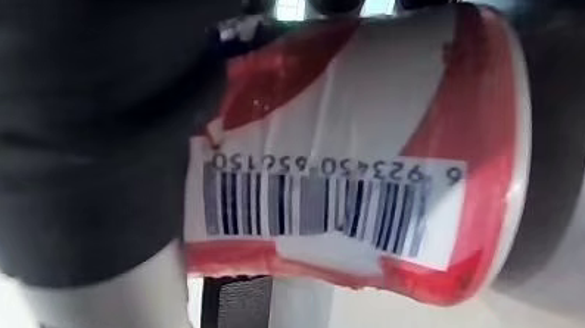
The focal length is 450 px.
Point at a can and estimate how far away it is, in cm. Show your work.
Location: (360, 162)
Endpoints: (343, 284), (376, 20)
Apparent size = √((376 − 343)² + (284 − 20)²) = 266 px
Real size ≈ 5.8 cm
Depth = focal length × real size ÷ apparent size = 450 × 5.8 ÷ 266 = 9.8 cm
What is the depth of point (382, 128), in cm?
8.9
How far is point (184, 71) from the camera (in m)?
0.061
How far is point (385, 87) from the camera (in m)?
0.089
